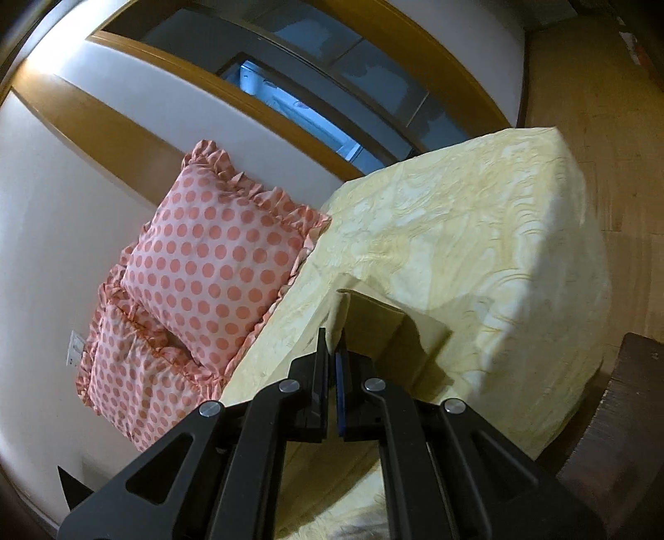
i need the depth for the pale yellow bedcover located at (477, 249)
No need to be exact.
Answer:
15 centimeters.
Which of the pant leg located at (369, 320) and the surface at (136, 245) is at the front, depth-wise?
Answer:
The pant leg located at (369, 320).
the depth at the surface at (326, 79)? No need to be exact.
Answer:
102 centimeters.
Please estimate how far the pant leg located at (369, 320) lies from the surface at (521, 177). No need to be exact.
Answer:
14 centimeters.
